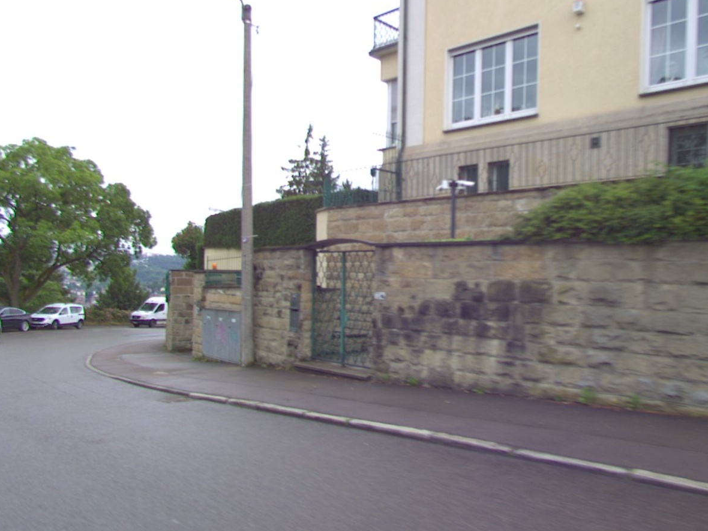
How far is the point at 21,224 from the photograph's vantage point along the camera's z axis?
1703 inches

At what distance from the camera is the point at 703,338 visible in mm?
6665

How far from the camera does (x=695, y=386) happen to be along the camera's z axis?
6742 mm

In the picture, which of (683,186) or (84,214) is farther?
(84,214)

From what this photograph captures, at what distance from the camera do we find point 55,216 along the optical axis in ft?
154

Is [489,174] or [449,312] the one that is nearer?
[449,312]

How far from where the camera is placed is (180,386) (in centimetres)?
1167

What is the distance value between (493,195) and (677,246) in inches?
240

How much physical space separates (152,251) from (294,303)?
151ft

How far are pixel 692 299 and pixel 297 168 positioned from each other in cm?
3945

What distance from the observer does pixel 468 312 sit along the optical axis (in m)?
9.20

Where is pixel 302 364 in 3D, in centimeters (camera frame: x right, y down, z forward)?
(-99, 193, 1210)

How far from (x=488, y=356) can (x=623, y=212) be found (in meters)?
2.90

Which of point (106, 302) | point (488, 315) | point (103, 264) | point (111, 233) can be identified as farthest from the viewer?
point (106, 302)

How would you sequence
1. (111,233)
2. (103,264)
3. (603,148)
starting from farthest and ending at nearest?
1. (103,264)
2. (111,233)
3. (603,148)

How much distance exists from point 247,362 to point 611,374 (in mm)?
8438

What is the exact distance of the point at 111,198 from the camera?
48679 millimetres

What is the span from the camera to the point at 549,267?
324 inches

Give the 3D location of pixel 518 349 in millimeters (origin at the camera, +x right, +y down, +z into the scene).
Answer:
(2393, 1188, 8468)

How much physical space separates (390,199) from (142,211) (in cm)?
3975

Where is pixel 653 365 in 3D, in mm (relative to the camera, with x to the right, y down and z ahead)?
(3764, 1223, 7120)

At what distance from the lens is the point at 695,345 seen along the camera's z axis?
6.75m

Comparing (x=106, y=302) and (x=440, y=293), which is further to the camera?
(x=106, y=302)
